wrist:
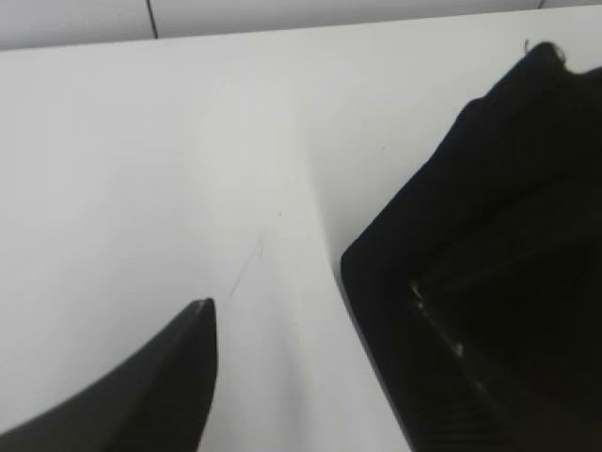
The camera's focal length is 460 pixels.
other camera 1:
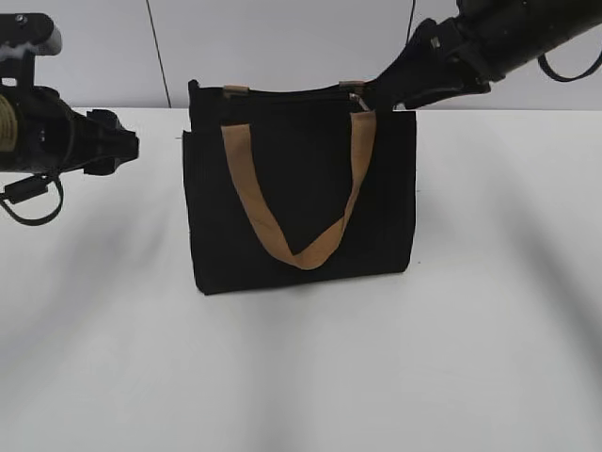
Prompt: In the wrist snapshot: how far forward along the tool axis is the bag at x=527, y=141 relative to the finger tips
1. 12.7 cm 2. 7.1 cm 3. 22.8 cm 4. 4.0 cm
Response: 4

